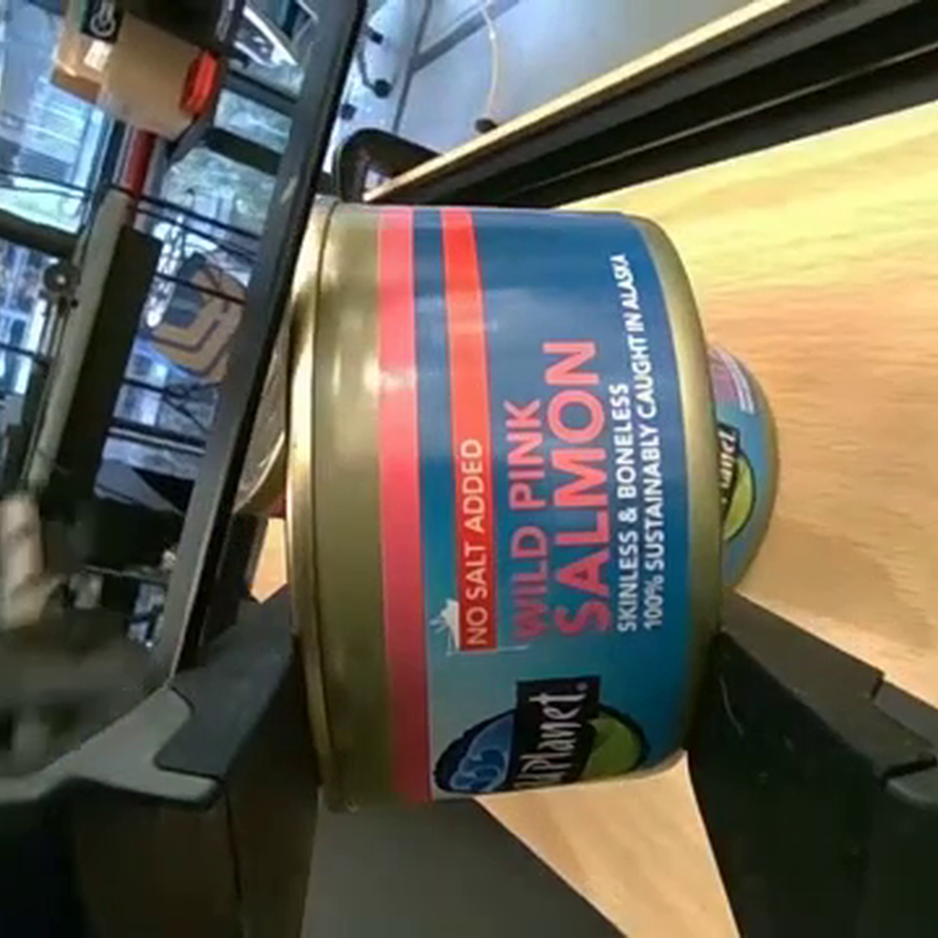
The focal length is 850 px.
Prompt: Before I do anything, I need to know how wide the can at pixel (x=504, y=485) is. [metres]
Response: 0.043 meters

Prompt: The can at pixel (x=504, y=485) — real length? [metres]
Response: 0.065 meters

